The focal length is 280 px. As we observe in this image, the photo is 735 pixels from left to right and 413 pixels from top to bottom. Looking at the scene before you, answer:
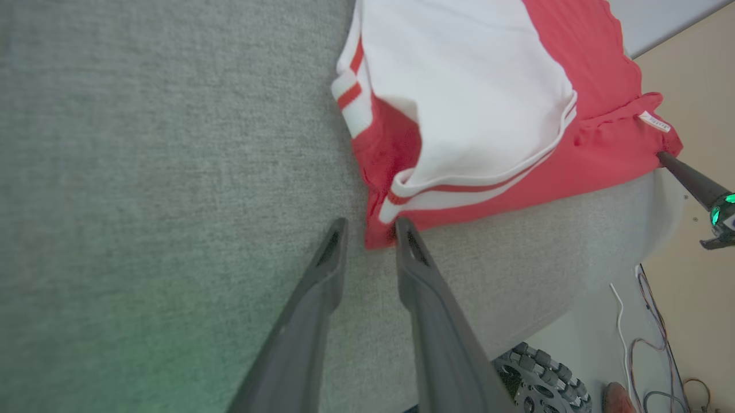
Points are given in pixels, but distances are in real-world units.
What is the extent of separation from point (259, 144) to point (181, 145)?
0.078 feet

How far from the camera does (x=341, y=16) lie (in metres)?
0.129

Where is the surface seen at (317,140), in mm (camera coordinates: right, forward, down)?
(-19, 112, -23)

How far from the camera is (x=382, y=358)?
12.1cm

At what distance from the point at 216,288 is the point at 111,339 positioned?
29 mm

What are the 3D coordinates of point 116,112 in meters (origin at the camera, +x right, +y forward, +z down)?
(-0.074, 0.080, -0.025)

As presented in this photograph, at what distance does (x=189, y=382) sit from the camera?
0.273 ft

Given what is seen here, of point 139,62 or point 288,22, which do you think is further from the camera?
point 288,22

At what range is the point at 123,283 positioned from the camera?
3.03 inches

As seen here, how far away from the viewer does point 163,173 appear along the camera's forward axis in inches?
3.31

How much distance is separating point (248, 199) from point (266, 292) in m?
0.033

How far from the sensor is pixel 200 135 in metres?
0.091

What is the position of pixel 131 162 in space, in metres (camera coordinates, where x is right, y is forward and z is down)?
(-0.069, 0.081, -0.010)

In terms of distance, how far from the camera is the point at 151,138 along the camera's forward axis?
0.275 feet

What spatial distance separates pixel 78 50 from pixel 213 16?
0.043 meters

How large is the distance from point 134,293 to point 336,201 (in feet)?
0.228

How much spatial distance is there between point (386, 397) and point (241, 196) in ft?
0.348

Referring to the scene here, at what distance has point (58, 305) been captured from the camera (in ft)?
0.225

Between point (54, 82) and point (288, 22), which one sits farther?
point (288, 22)

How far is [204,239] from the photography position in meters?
0.087
